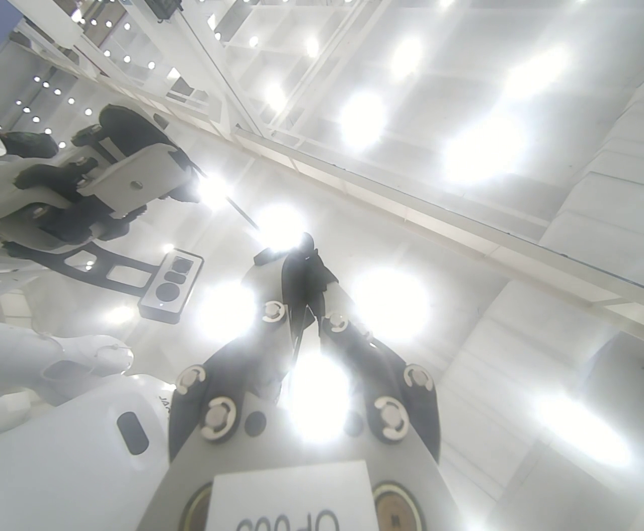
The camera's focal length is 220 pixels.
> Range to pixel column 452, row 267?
2.56 m
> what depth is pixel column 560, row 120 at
2.31 m
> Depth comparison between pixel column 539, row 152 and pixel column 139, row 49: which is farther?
pixel column 139, row 49
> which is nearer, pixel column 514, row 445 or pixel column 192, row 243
pixel column 514, row 445
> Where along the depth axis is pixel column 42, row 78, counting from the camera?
5.50 m
